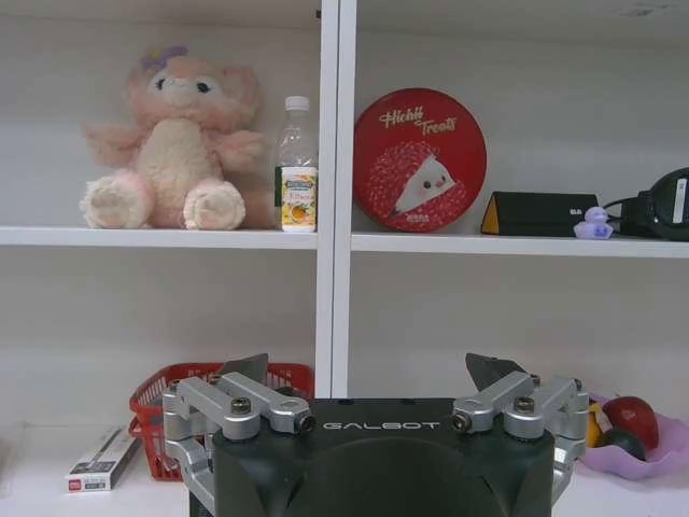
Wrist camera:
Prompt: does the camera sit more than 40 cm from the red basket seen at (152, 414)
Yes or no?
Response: yes

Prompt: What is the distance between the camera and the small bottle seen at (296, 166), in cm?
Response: About 56 cm from the camera.

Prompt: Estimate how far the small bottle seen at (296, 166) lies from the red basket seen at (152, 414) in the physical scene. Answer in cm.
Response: Roughly 37 cm in a straight line.

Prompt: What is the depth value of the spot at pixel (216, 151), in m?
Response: Roughly 0.60 m from the viewpoint.

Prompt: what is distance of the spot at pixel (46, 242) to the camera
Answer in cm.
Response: Its depth is about 46 cm.

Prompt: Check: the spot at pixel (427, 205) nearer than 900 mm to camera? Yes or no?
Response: yes

